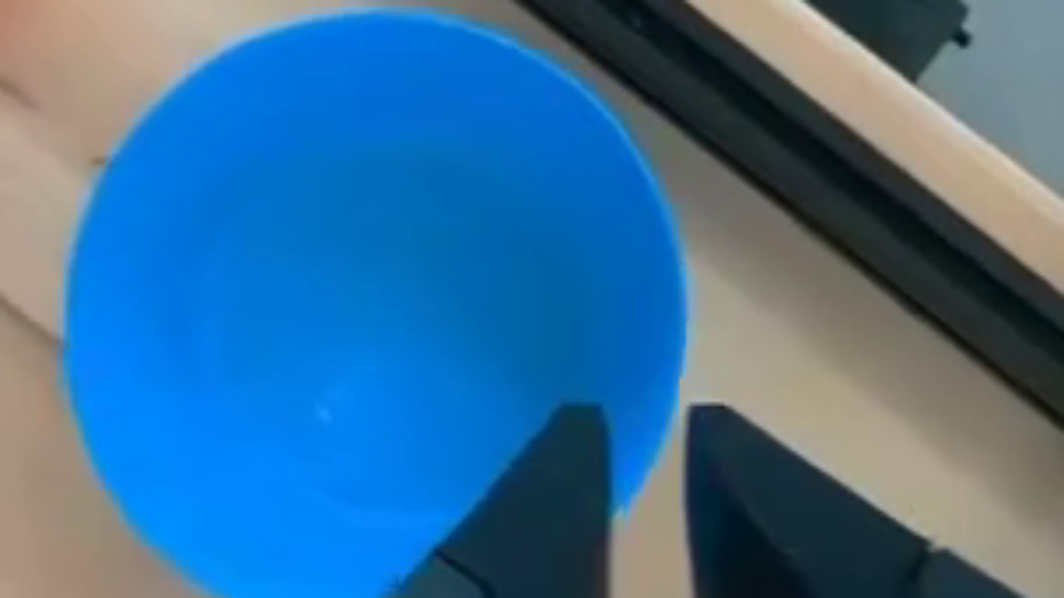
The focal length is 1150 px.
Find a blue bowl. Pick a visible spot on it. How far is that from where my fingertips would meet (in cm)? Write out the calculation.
Where the fingertips would meet: at (671, 470), depth ≈ 10.9 cm
Blue bowl: at (376, 267), depth ≈ 26.4 cm
Ahead = object depth − fingertip depth = 26.4 − 10.9 = 15.5 cm
Right of the fingertips ≈ -5.3 cm
Down from the fingertips ≈ -2.0 cm
Total distance = √(ahead² + right² + down²) = √(15.5² + (-5.3)² + (-2.0)²) = 16.5 cm
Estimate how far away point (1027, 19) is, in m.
1.156
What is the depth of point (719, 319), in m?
0.265
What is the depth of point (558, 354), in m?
0.256
